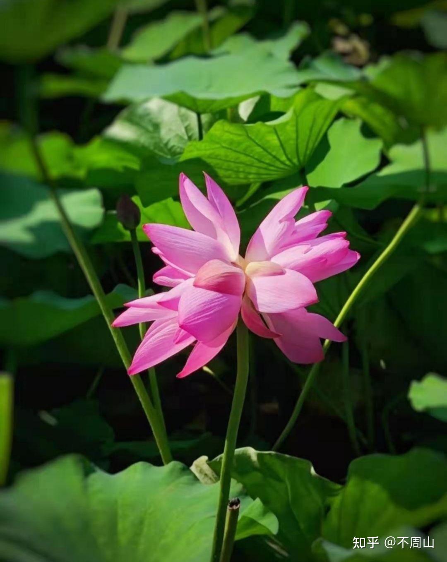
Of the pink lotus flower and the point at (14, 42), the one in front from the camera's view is the point at (14, 42).
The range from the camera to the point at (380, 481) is 1080 millimetres.
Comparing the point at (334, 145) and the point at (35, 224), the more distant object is the point at (334, 145).
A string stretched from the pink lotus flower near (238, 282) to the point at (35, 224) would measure 173 millimetres.
